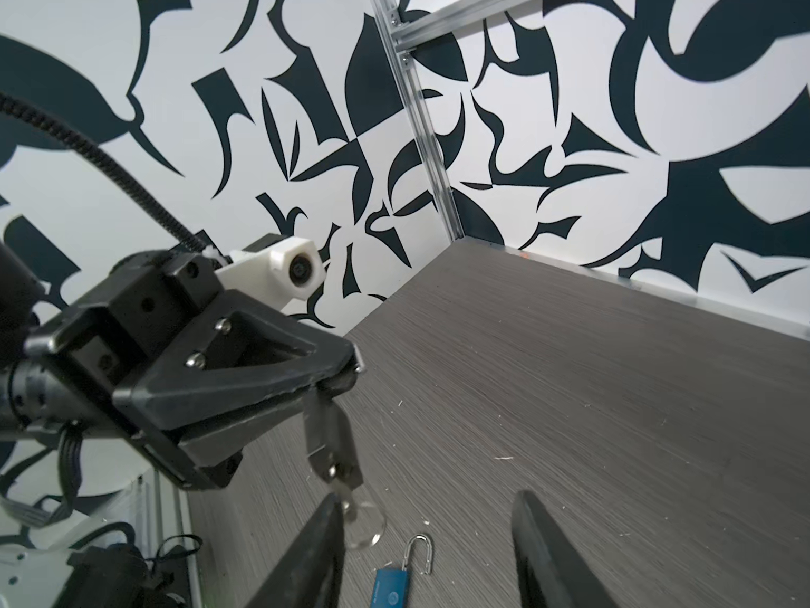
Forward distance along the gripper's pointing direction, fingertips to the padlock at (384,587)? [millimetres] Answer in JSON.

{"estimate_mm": 148}

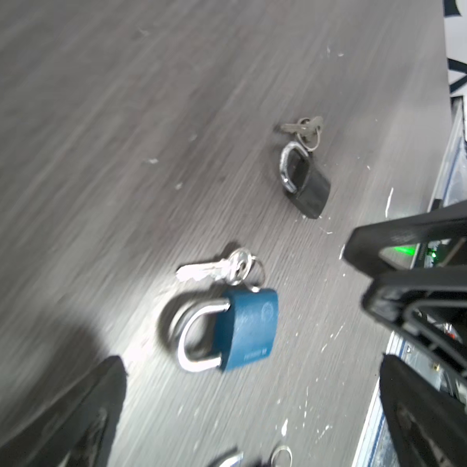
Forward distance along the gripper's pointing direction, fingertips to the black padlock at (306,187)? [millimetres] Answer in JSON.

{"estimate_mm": 92}

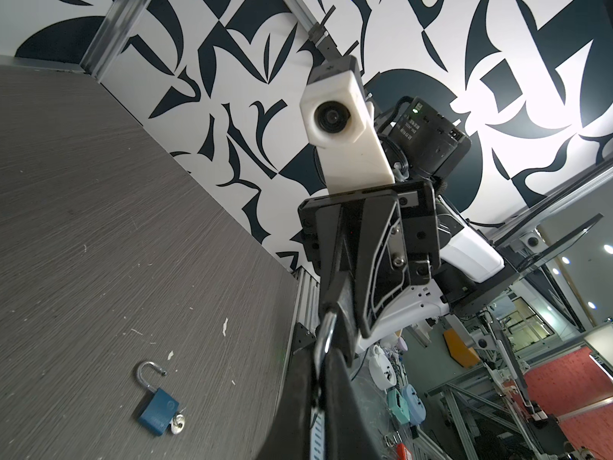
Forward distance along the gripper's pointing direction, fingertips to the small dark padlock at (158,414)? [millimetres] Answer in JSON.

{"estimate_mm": 124}

